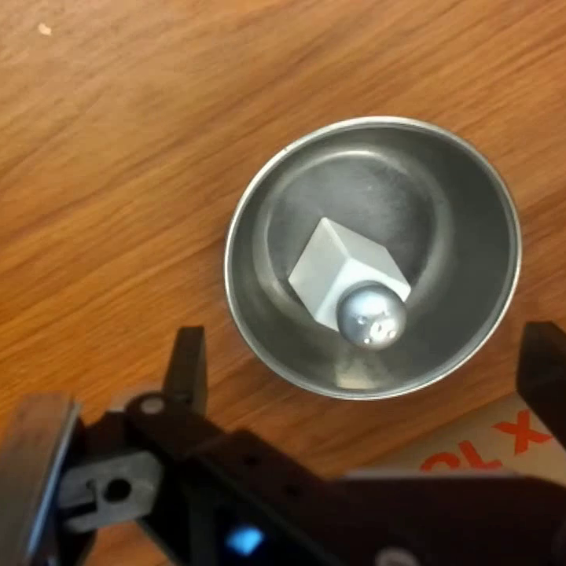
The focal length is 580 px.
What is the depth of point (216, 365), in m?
0.30
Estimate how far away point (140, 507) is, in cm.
11.6
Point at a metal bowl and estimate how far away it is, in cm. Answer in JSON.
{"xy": [382, 174], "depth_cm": 26.5}
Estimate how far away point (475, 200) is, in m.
0.23
